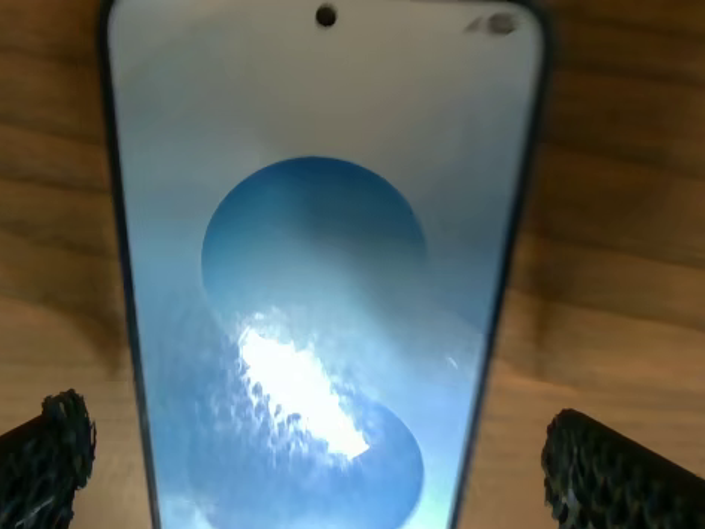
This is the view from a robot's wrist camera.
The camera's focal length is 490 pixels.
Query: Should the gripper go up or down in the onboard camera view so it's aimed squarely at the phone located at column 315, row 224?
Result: Up
